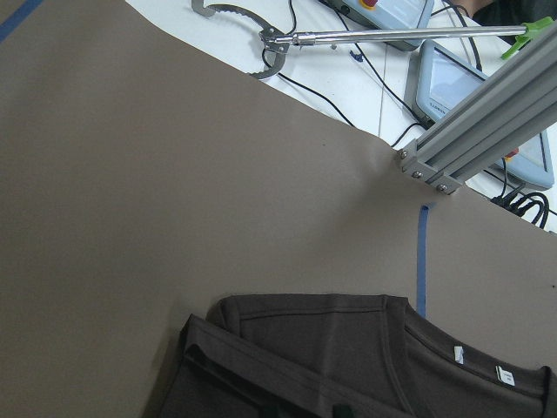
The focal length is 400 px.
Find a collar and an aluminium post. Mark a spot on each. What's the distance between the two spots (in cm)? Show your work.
Collar: at (396, 340), depth ≈ 32.9 cm
Aluminium post: at (470, 131), depth ≈ 36.8 cm
Difference in the image plane ≈ 19.5 cm
Depth difference = 36.8 − 32.9 = 3.9 cm
Straight-line distance = √(difference in the image plane² + depth difference²) = √(19.5² + 3.9²) = 19.9 cm
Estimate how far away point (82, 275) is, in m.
0.252
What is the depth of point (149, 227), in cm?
28.5
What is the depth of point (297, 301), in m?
0.307
